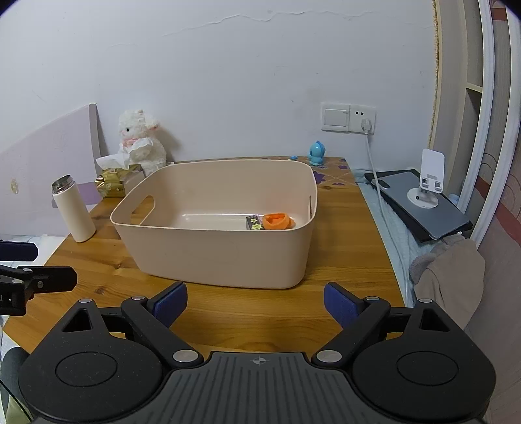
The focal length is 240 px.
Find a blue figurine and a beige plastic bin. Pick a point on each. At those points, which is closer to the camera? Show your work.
Blue figurine: at (316, 153), depth ≈ 64.8 cm
Beige plastic bin: at (215, 258), depth ≈ 29.1 cm
Depths: 29.1 < 64.8
Closer: beige plastic bin
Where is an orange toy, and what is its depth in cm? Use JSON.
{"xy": [276, 221], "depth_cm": 44.0}
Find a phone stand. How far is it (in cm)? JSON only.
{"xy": [427, 202], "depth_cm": 54.1}
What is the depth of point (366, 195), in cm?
63.9
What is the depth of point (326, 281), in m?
0.344
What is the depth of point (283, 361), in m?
0.055
